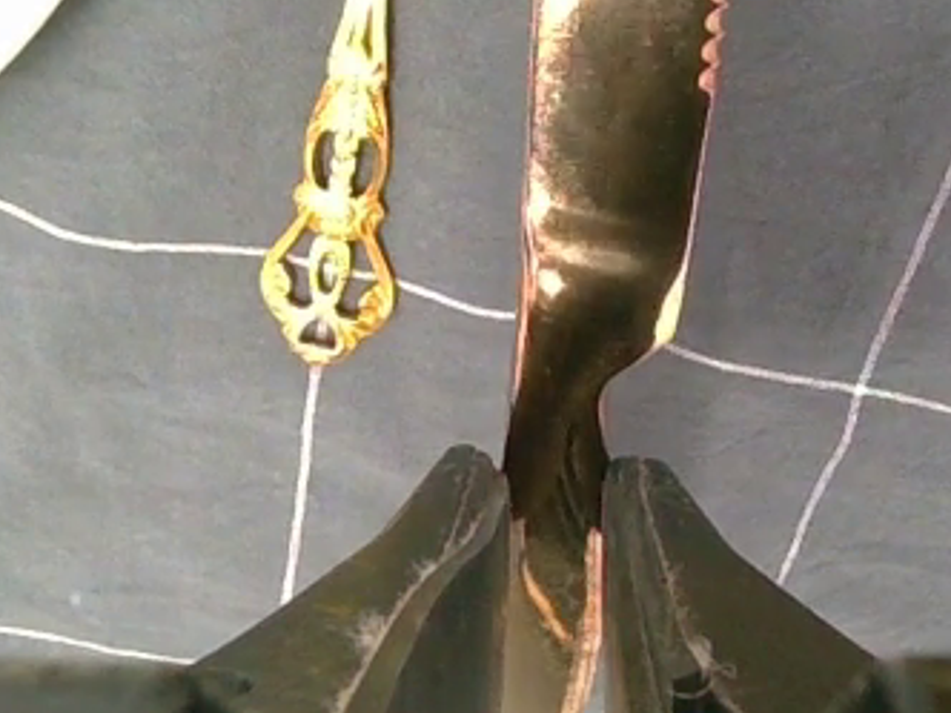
Right now, the copper knife seen at (628, 27) is 2.4 inches from the gripper tips.
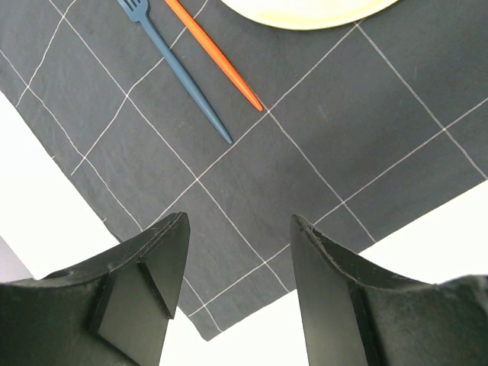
Right now, the orange stick seen at (216, 53) is 6.0 inches from the gripper tips.
